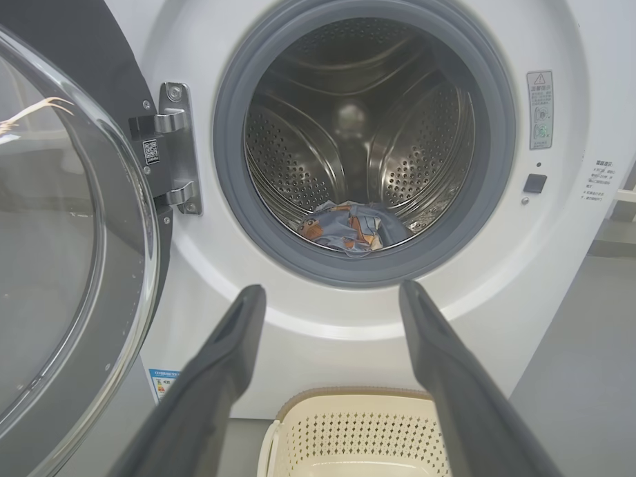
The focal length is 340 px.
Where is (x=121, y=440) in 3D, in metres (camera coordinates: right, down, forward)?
(-0.302, 0.311, 0.534)

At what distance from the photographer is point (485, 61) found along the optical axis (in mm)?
297

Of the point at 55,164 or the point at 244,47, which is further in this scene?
the point at 244,47

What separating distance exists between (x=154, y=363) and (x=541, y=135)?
0.570 meters

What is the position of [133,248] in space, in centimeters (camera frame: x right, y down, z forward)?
(-12.4, 0.7, 23.5)

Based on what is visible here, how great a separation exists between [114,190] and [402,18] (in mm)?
266

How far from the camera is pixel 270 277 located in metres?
0.431

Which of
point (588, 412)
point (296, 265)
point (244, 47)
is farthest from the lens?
point (588, 412)

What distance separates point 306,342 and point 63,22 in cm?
39.9

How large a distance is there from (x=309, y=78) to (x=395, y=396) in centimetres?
51.5

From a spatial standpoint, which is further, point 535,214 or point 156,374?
point 156,374

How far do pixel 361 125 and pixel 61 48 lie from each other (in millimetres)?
488

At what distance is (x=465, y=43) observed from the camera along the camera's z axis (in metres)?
0.288

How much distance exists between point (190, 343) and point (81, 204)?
0.290 m

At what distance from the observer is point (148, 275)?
22.8cm

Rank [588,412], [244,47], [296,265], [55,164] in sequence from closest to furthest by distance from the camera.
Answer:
[55,164] < [244,47] < [296,265] < [588,412]

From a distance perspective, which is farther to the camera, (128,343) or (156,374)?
(156,374)

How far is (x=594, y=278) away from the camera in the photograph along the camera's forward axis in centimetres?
99.1

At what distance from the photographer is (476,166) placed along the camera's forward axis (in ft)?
1.221

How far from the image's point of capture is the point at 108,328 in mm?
251

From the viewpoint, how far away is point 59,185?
21.7 centimetres

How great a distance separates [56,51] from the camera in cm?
20.2

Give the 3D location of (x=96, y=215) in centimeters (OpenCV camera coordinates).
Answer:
(-15.2, -1.6, 24.0)
